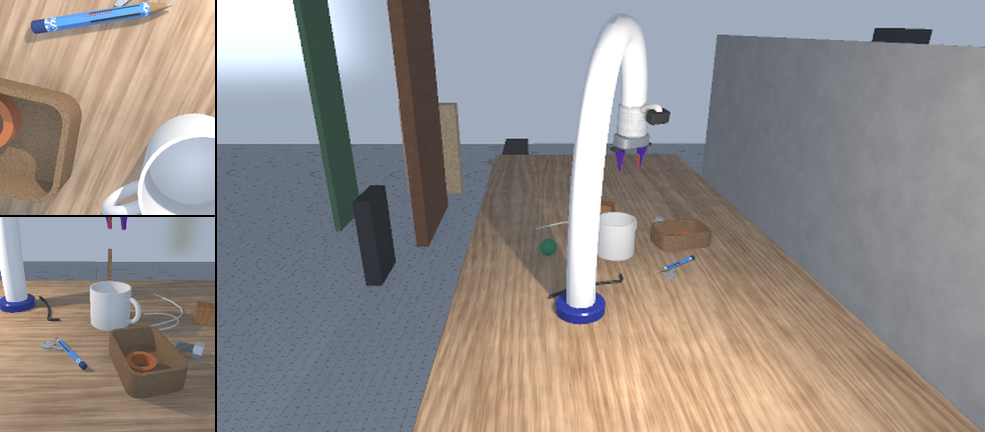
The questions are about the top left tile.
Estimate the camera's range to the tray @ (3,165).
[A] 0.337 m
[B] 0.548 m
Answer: [A]
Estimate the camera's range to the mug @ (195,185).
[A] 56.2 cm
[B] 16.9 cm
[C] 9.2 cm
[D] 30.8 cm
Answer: [D]
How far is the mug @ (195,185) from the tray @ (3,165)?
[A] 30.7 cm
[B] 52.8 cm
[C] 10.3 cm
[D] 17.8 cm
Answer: [D]
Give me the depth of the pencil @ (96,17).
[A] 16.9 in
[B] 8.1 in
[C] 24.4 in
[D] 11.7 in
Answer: [D]
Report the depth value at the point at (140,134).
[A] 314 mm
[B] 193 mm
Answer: [A]
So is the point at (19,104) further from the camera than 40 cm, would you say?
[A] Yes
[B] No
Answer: [B]
